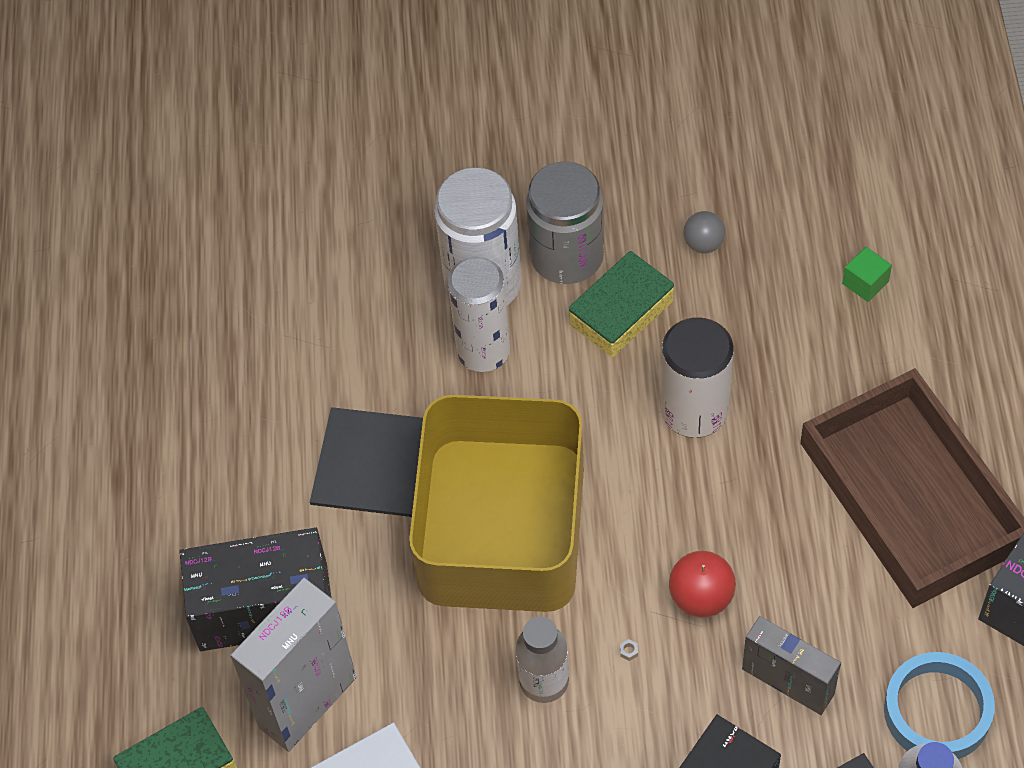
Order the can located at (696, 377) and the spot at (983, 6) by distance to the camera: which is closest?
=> In the depth comparison of the can located at (696, 377) and the spot at (983, 6), the closer one is the can located at (696, 377).
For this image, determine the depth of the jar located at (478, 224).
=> The distance from the camera to the jar located at (478, 224) is 2.10 metres.
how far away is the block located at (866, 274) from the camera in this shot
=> The distance from the camera to the block located at (866, 274) is 2.19 metres.
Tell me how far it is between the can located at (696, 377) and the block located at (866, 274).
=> Straight-line distance, the can located at (696, 377) to the block located at (866, 274): 0.26 metres.
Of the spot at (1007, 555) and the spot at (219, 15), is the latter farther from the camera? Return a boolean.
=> true
